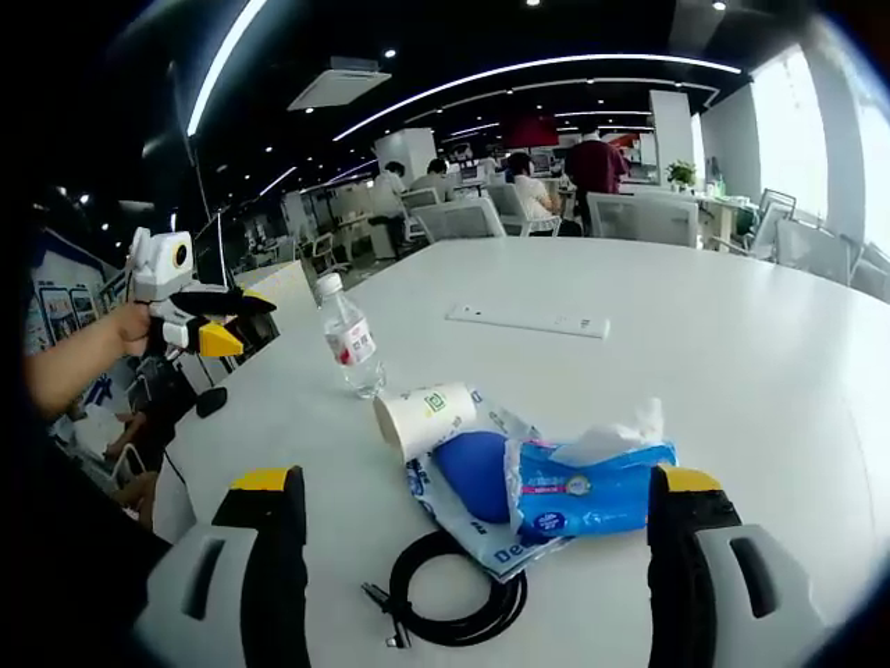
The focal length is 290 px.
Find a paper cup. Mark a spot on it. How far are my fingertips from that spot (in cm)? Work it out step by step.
Where the fingertips would meet: pixel (494, 459), depth: about 12.8 cm
Paper cup: pixel (419, 418), depth: about 25.0 cm
Ahead = object depth - fingertip depth = 25.0 - 12.8 = 12.2 cm
Right of the fingertips: about -5.6 cm
Down from the fingertips: about 1.4 cm
Total distance = sqrt(ahead^2 + right^2 + down^2) = sqrt(12.2^2 + (-5.6)^2 + 1.4^2) = 13.5 cm
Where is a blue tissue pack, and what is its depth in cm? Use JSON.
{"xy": [563, 500], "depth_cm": 18.0}
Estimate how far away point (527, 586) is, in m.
0.153
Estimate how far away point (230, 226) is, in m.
3.857
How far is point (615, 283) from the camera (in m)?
0.585
